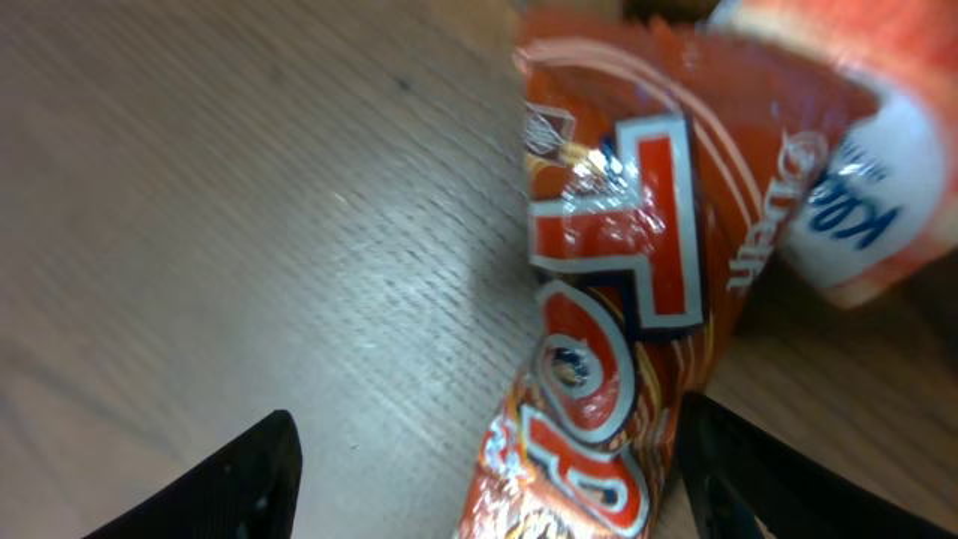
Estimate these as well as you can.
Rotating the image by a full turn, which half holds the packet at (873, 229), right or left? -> Right
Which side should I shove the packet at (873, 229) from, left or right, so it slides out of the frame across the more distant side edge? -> Right
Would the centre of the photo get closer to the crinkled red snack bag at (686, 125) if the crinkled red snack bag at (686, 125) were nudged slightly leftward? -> Yes
